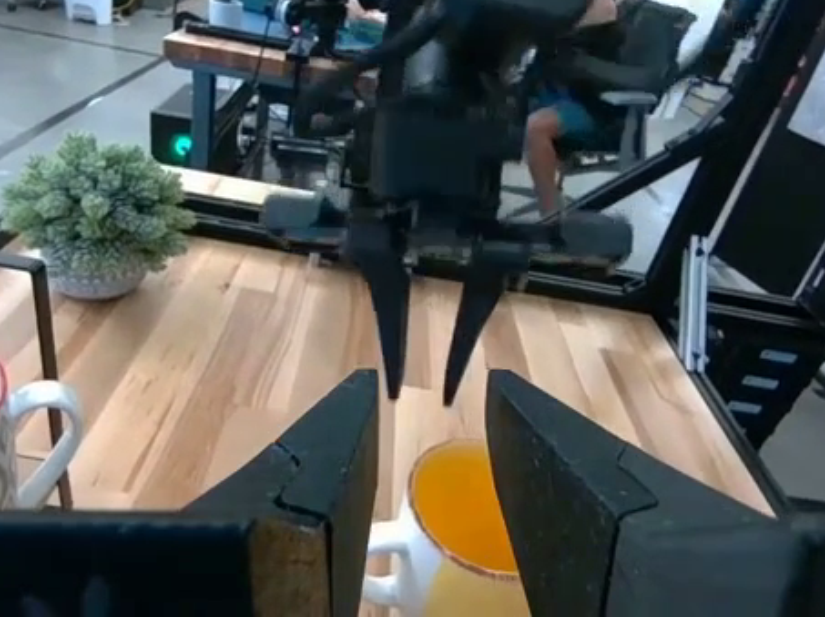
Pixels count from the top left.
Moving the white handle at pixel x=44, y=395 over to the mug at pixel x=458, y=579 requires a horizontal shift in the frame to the right.
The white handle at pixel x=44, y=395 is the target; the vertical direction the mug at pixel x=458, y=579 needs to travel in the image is up.
